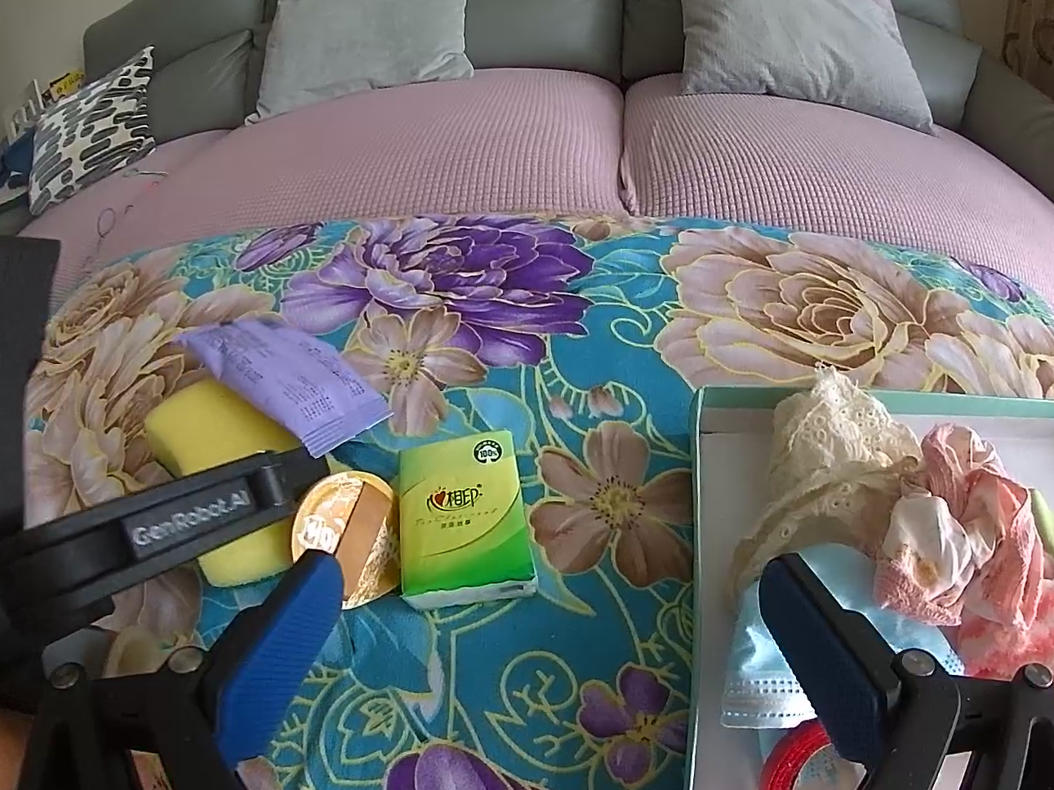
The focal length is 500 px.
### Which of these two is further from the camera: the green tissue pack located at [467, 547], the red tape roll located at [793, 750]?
The farther one is the green tissue pack.

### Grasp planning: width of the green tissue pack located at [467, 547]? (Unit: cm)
4.6 cm

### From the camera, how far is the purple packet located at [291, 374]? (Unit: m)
Its depth is about 0.187 m.

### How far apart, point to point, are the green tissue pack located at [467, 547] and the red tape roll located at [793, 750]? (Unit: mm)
My estimate is 128 mm.

